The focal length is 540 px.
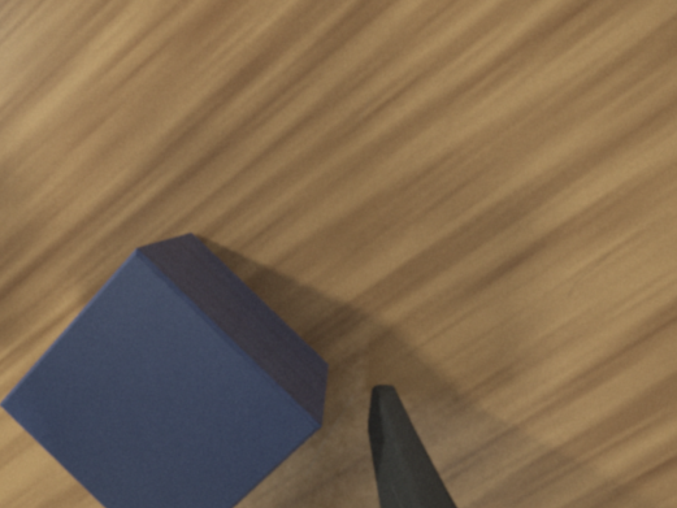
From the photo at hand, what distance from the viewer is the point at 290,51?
134 mm

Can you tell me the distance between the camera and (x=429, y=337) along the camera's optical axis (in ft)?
0.467

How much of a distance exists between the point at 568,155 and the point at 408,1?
5.2 centimetres

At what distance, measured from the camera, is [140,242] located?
14.0cm

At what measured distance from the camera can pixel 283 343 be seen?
0.127 meters

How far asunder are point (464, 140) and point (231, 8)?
66 mm

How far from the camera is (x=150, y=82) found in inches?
5.33

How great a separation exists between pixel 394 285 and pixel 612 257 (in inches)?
2.01

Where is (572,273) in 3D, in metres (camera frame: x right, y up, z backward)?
(0.055, -0.005, -0.140)

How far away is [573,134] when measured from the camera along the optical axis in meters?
0.136

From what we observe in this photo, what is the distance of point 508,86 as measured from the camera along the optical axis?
5.31 inches

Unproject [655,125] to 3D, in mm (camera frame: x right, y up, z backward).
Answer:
(71, 29, -136)

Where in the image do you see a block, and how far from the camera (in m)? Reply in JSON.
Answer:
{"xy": [172, 394], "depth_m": 0.104}

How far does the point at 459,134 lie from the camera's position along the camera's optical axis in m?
0.136
